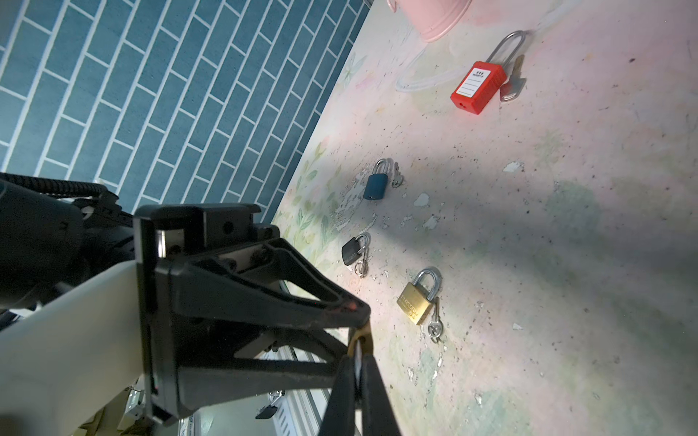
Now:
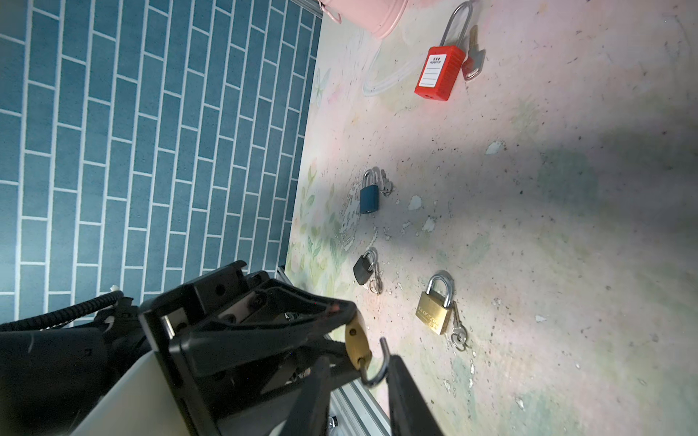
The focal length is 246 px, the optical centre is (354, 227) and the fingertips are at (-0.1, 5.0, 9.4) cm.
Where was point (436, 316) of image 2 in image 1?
[417, 306]
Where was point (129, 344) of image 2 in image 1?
[108, 240]
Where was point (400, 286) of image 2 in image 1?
[386, 273]
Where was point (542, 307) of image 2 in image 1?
[521, 316]
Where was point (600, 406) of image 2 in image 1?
[553, 411]
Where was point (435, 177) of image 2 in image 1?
[448, 180]
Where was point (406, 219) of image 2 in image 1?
[409, 213]
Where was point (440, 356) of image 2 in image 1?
[410, 345]
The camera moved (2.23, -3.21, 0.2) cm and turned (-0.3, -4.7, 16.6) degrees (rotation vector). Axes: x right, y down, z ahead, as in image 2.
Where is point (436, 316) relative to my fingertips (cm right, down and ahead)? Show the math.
Same point in image 1: (417, 306)
Lens distortion: small
Corrected for the turn = (417, 306) rotated by (0.3, 4.7, -16.6) degrees = (459, 282)
Disparity in y = 282 - 316 = -34 px
Pixels from centre = 282 - 227 = 55 px
Depth = (focal length · move down - pixels from centre · move ahead) / disparity = (246 · (-3.21) - 55 · 0.2) / (-34) = (-789.66 - 11) / (-34) = -800.66 / (-34) = 23.5 cm
Right of the camera ≈ 7.8 cm
Down from the camera ≈ 7.9 cm
From the fingertips = (right, down, depth) - fingertips = (7.8, 7.9, 23.5) - (-0.1, 5.0, 9.4) = (7.9, 2.9, 14.1) cm
Would closing now pinch that exact spot? no
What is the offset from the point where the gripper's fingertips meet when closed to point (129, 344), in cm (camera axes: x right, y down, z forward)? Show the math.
Same point in image 1: (108, 240)
Lens distortion: small, but non-square pixels can throw off triangulation
Estimated depth ≈ 17.1 cm
Right of the camera ≈ -15.8 cm
Down from the camera ≈ 7.6 cm
From the fingertips = (right, down, depth) - fingertips = (-15.8, 7.6, 17.1) - (-0.1, 5.0, 9.4) = (-15.7, 2.6, 7.7) cm
Would closing now pinch that exact spot? no
